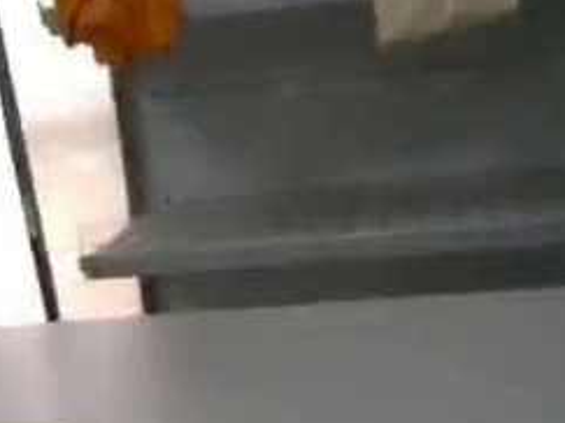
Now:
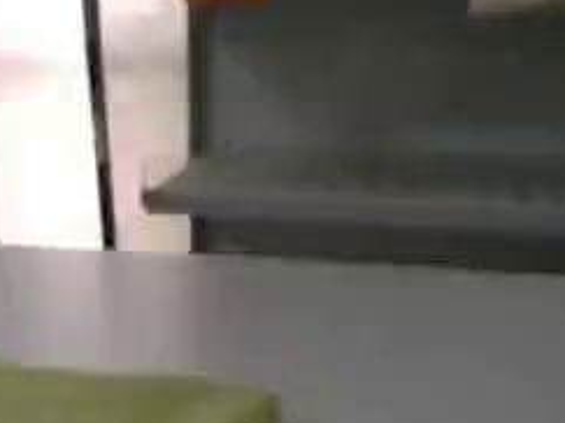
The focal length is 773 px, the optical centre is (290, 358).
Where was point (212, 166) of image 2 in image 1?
[154, 223]
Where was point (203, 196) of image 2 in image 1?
[140, 255]
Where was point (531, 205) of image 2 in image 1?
[466, 224]
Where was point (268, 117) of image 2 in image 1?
[202, 170]
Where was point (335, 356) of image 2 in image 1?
[247, 398]
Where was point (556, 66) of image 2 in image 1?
[476, 86]
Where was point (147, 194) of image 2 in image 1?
[84, 260]
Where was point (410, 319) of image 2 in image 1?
[328, 350]
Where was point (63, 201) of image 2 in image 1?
[7, 277]
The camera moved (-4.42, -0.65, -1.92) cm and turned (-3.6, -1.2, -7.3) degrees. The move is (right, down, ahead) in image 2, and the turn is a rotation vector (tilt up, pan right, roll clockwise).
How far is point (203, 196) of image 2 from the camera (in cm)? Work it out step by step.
Match in image 1: (140, 255)
Lens distortion: small
Corrected for the turn = (140, 255) rotated by (3.6, 1.2, 7.3) degrees = (173, 188)
Disparity in x = 173 - 203 = -30 px
Pixels from centre = 173 - 290 = -117 px
Depth = (focal length * move right - pixels from centre * move ahead) / disparity = (773 * (-4.42) - (-117) * (-1.92)) / (-30) = (-3416.66 - 224.64) / (-30) = -3641.3 / (-30) = 121.4 cm
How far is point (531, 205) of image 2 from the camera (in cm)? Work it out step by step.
Match in image 1: (466, 224)
Lens distortion: small
Corrected for the turn = (466, 224) rotated by (3.6, 1.2, 7.3) degrees = (504, 198)
Disparity in x = 504 - 531 = -27 px
Pixels from centre = 504 - 290 = 214 px
Depth = (focal length * move right - pixels from centre * move ahead) / disparity = (773 * (-4.42) - 214 * (-1.92)) / (-27) = (-3416.66 - (-410.88)) / (-27) = -3005.78 / (-27) = 111.3 cm
